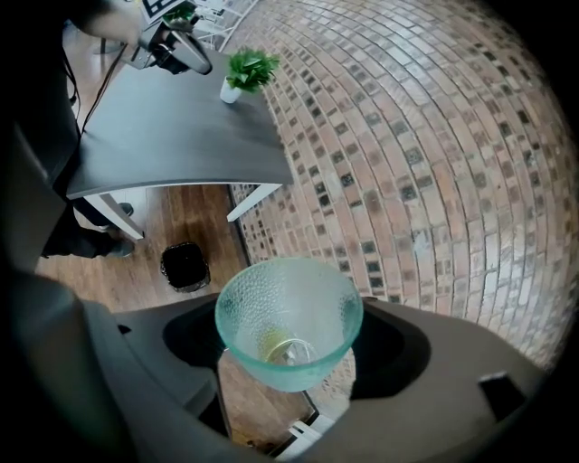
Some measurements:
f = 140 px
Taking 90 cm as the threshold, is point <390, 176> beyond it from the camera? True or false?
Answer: false
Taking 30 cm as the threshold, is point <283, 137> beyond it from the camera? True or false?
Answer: true
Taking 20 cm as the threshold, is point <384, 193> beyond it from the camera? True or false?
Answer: true
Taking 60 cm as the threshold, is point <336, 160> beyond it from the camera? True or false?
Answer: false
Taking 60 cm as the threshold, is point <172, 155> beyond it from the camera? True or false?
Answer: false
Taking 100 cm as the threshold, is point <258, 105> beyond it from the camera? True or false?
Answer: false
